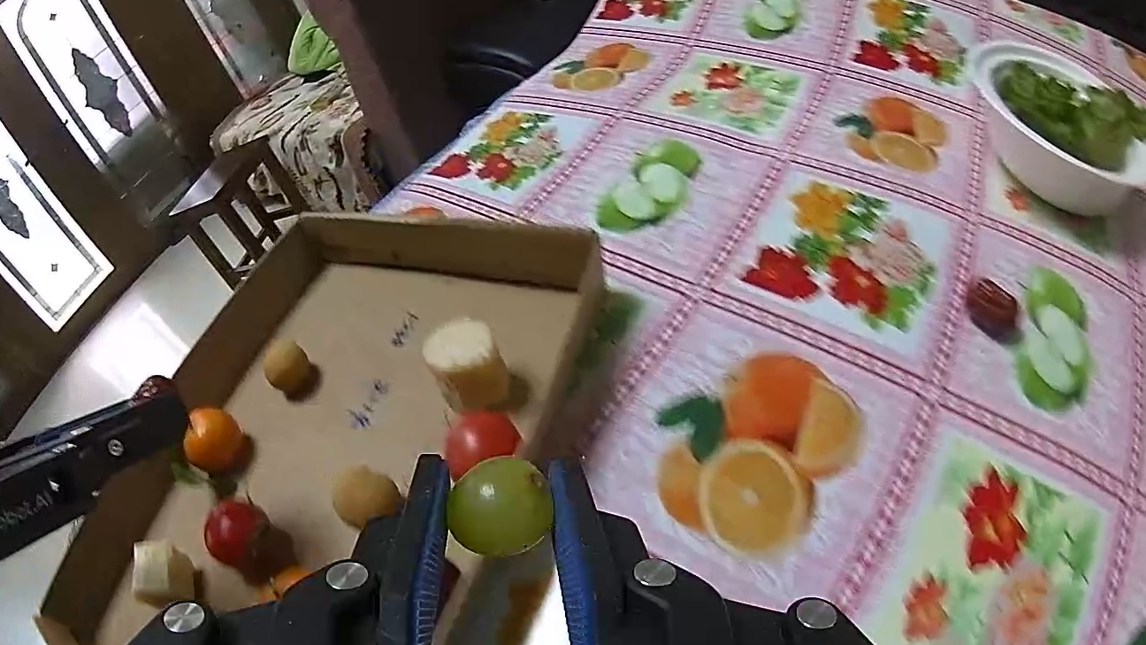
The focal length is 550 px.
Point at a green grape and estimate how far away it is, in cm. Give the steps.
Location: (497, 506)
Opposite edges: (500, 457), (500, 556)
Apparent span = 556 - 457 = 99 px
Physical span ~ 2.1 cm
Depth = focal length * physical span / apparent span = 550 * 2.1 / 99 = 11.7 cm
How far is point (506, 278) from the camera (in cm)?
29.0
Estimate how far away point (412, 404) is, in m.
0.25
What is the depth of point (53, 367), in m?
2.33
